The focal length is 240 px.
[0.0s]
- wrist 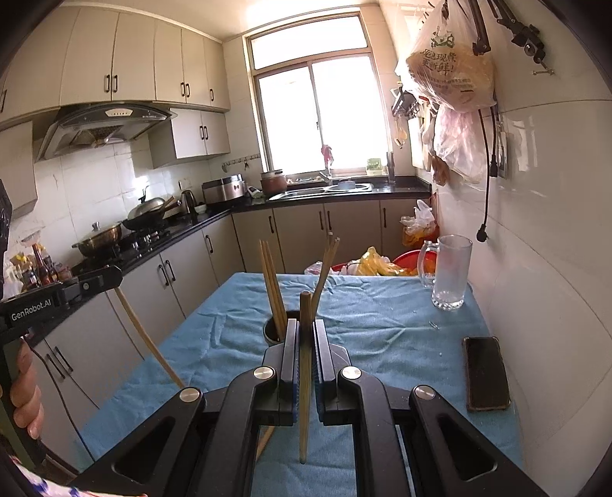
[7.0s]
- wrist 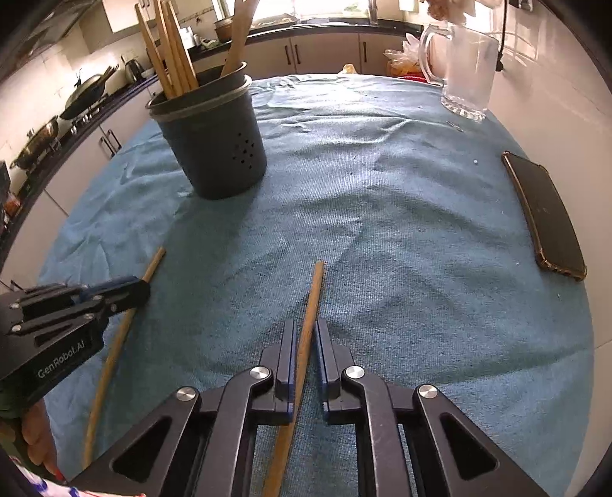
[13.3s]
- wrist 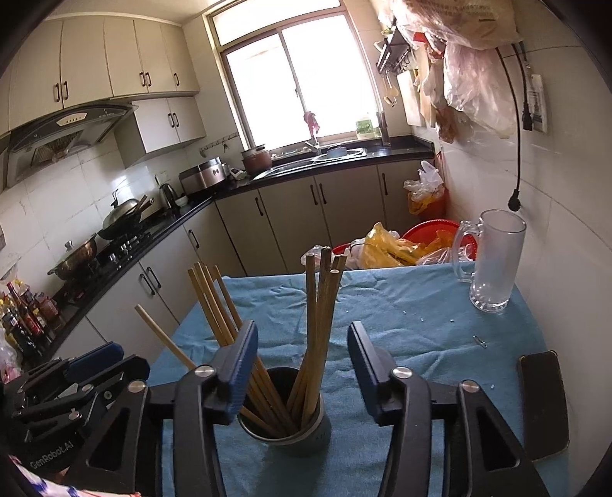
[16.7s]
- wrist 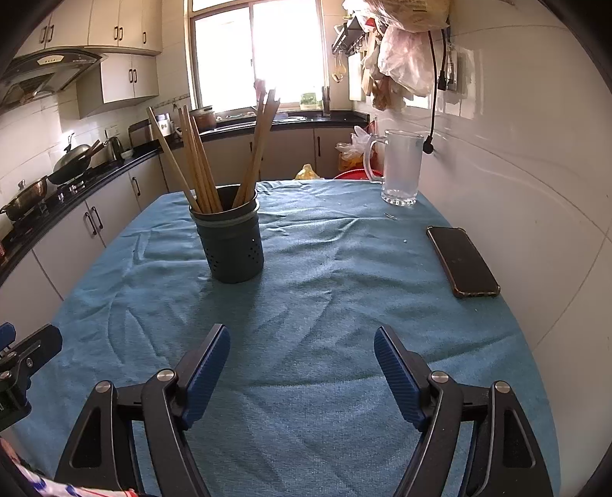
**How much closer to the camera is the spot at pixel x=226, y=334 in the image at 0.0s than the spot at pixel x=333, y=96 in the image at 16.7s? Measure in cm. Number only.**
110

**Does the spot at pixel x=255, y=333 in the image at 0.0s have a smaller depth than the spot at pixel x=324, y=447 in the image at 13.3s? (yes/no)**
no

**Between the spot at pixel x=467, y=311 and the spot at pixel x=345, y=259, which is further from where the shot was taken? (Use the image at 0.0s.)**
spot at pixel x=345, y=259

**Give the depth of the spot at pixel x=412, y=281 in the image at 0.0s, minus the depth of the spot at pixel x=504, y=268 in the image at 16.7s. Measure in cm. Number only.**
23

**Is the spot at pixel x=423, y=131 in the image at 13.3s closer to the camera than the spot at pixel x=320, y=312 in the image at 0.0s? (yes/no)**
no

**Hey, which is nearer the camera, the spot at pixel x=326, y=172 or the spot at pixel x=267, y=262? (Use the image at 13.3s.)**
spot at pixel x=326, y=172

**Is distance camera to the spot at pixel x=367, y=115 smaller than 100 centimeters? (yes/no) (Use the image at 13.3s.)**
no

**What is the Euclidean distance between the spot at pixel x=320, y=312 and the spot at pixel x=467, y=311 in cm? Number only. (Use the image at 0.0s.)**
34

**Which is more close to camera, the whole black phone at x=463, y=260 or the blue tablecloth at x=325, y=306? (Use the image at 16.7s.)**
blue tablecloth

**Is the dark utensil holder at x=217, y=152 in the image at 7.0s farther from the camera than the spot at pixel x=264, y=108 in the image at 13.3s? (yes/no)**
no

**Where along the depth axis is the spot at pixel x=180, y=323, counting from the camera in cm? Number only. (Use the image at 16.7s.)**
23

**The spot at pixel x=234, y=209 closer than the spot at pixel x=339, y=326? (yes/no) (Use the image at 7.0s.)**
no

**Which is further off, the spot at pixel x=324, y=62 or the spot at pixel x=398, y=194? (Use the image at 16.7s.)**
spot at pixel x=324, y=62

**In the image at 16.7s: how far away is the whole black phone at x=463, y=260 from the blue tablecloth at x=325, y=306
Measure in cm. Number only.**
22

